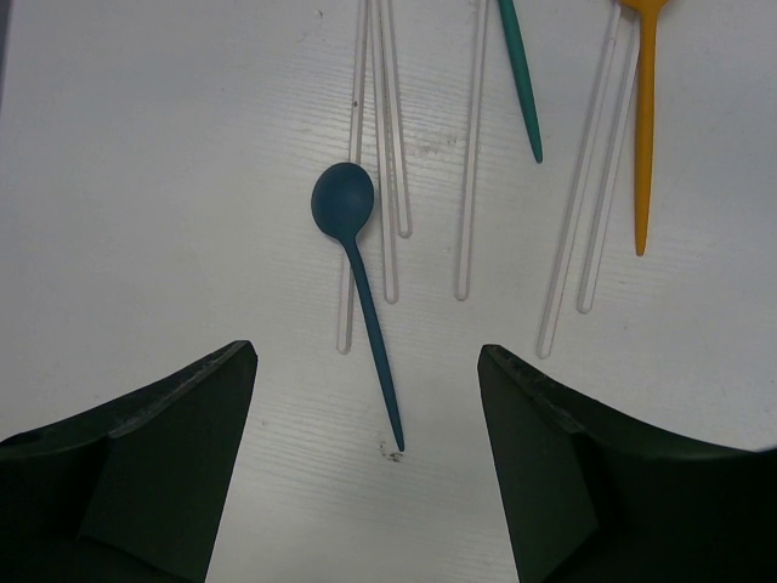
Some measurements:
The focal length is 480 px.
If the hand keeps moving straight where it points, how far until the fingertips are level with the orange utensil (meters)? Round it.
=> ~0.14 metres
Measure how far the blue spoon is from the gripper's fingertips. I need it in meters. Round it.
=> ~0.14 metres
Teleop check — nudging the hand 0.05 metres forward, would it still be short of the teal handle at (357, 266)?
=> yep
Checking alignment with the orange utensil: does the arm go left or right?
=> right
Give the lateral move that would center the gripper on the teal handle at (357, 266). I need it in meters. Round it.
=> left: 0.01 metres
